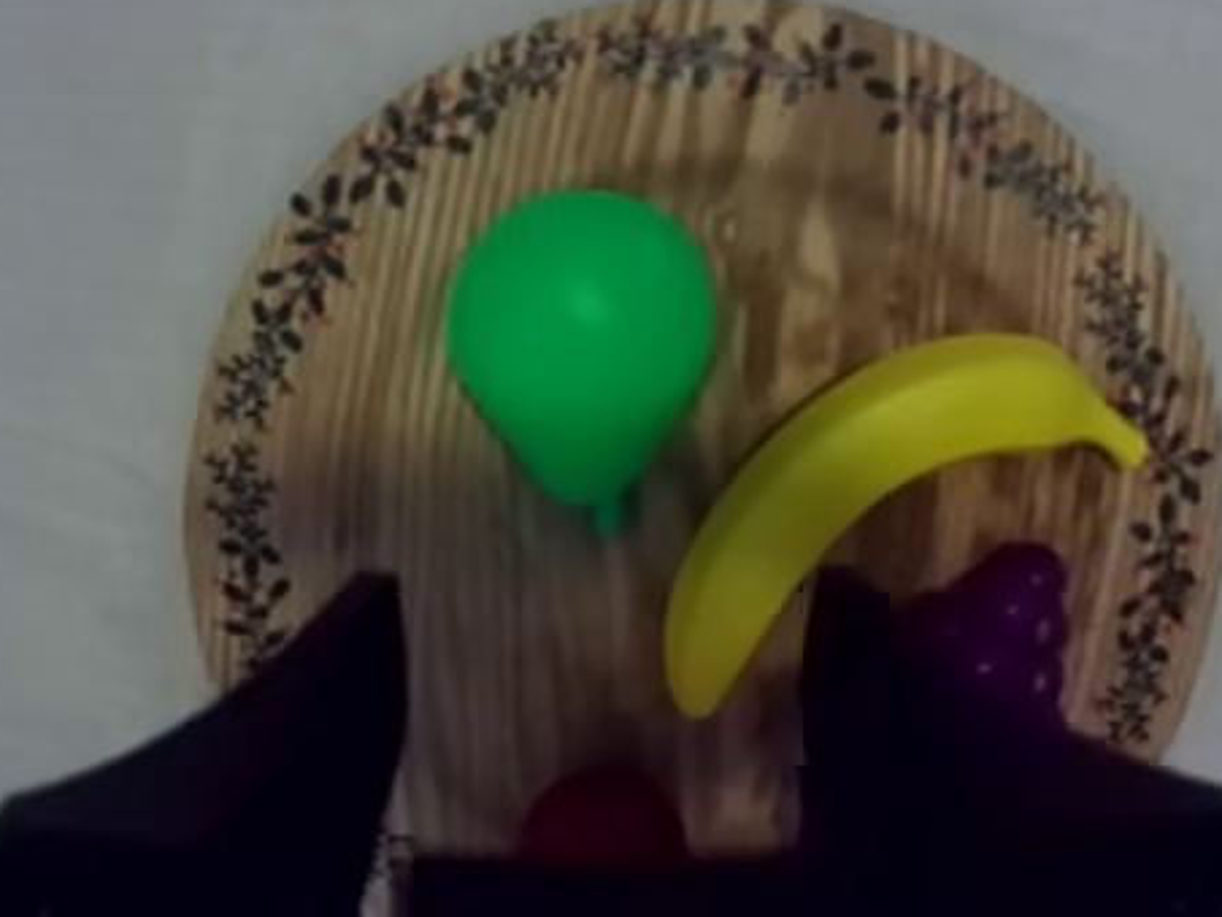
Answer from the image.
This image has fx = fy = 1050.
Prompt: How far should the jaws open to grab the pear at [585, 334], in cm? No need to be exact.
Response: 7 centimeters.

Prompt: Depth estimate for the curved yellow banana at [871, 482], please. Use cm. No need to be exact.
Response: 27 centimeters.

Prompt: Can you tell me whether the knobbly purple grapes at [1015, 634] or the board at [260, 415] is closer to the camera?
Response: The knobbly purple grapes.

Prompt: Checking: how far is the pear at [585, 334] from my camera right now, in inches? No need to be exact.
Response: 10 inches.

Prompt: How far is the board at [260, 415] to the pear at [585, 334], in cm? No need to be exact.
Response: 12 centimeters.

